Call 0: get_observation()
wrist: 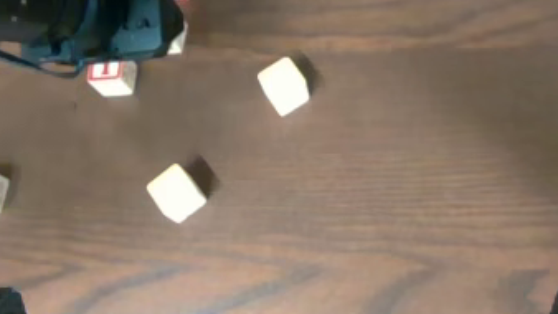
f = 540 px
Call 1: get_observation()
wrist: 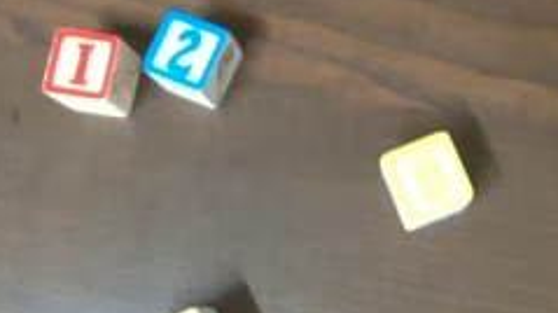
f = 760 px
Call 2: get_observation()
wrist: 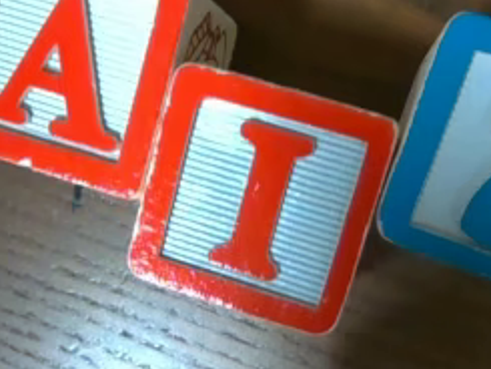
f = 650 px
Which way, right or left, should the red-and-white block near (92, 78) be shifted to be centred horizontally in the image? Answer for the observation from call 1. right
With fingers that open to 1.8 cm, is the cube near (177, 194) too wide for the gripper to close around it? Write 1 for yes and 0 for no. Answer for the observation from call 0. 1
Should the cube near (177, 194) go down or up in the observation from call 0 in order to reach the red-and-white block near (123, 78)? up
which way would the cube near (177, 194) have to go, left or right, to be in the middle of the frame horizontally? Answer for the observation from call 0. right
